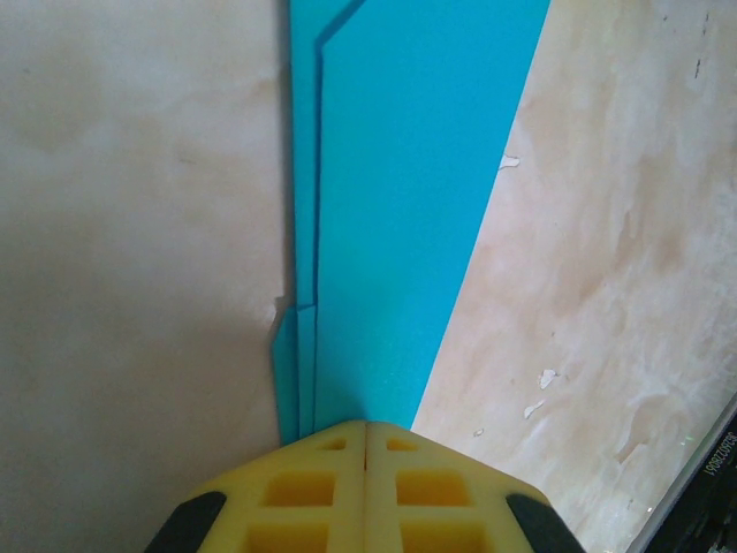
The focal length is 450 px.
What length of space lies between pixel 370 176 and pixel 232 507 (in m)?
0.055

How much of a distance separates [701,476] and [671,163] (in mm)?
227

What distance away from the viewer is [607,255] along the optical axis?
0.144 metres

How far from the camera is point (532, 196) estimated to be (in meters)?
0.113

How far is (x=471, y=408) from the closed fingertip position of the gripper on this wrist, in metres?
0.036

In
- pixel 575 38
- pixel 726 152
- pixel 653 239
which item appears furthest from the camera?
pixel 726 152

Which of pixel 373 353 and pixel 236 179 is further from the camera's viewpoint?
pixel 373 353

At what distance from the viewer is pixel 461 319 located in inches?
4.19

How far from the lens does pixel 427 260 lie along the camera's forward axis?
93mm

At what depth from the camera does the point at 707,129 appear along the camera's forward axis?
0.173 m

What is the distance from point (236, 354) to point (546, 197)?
88mm

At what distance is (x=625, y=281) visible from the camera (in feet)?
0.514

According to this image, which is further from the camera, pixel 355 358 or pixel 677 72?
pixel 677 72

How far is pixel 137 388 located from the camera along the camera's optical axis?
0.214 feet

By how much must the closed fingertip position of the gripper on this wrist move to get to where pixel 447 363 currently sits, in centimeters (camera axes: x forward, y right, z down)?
(1.3, 2.0, -1.5)

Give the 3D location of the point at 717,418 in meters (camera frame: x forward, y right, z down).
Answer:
(0.285, 0.227, 0.088)

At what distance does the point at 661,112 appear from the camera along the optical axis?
0.147 m

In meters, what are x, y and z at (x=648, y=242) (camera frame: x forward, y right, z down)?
(0.162, 0.104, -0.014)

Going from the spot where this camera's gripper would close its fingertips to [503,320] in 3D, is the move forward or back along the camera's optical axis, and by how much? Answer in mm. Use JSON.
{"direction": "forward", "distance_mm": 23}

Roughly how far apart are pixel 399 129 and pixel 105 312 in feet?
0.181

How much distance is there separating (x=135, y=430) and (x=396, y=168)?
2.36 inches

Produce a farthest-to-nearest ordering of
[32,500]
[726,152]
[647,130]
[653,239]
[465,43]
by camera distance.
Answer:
[726,152], [653,239], [647,130], [465,43], [32,500]

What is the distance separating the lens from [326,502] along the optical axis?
7.3 cm

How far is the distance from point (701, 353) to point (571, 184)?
17.3cm

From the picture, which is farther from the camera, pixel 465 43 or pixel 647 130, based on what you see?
pixel 647 130

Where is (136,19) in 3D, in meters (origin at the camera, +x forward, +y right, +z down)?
(0.056, -0.028, -0.032)

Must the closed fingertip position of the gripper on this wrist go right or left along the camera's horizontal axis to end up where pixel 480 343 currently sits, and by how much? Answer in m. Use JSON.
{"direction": "right", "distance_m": 0.029}
